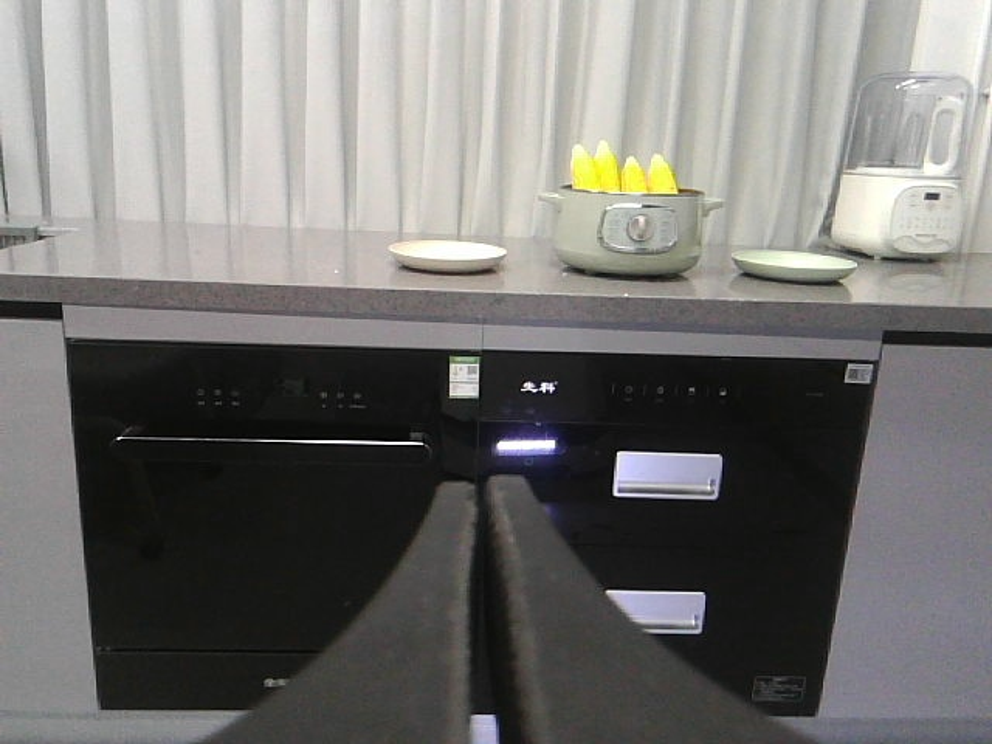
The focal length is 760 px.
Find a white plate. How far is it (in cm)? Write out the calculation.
Pixel: (450, 256)
Endpoints: (394, 256), (504, 256)
Size in the image = 504 − 394 = 110 px
Physical size ≈ 18.0 cm
Depth = focal length × physical size / size in the image = 760 × 18.0 / 110 = 124.4 cm
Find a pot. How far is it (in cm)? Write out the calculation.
Pixel: (608, 233)
Endpoints: (628, 273), (630, 194)
Size in the image = √((630 − 628)² + (273 − 194)²) = 79 px
Physical size ≈ 12.3 cm
Depth = focal length × physical size / size in the image = 760 × 12.3 / 79 = 118.3 cm
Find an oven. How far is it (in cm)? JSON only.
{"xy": [259, 481], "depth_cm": 112.6}
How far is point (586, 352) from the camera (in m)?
1.100
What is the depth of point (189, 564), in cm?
116.0
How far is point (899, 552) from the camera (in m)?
1.209
